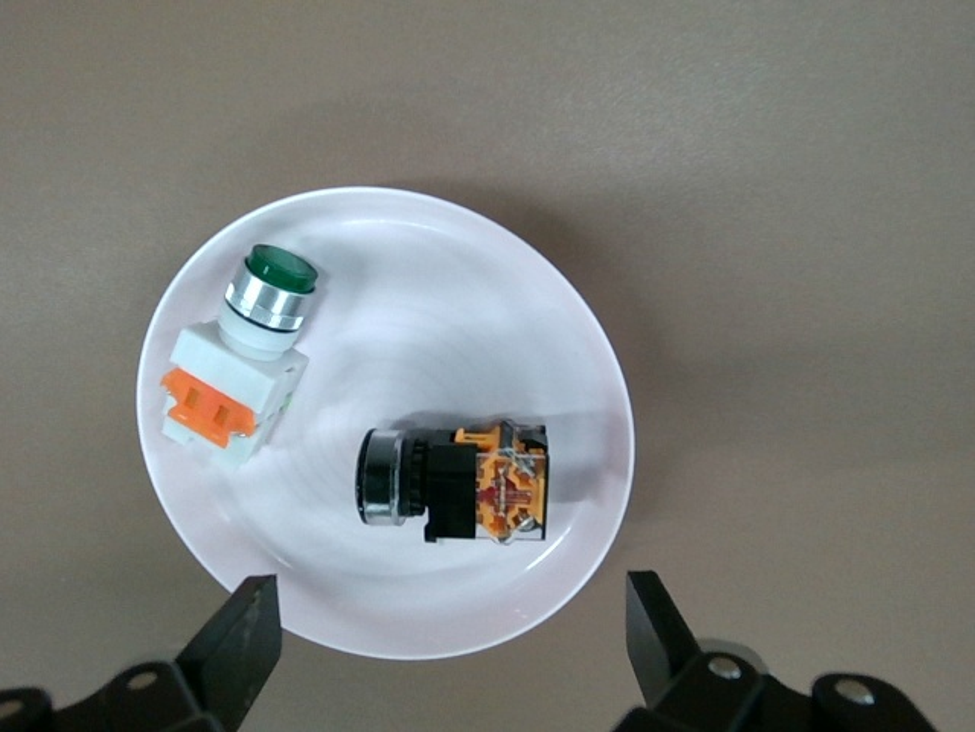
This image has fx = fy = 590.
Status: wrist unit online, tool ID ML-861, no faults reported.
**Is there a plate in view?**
Yes, there is a plate in view.

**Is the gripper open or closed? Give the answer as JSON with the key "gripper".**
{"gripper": "open"}

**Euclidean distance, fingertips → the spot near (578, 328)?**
Approximately 94 mm.

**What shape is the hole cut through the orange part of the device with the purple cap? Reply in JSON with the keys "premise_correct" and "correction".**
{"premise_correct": false, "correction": "The cap on the device with the orange part at its base and a white body is green, not purple."}

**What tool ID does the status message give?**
The tool ID is ML-861.

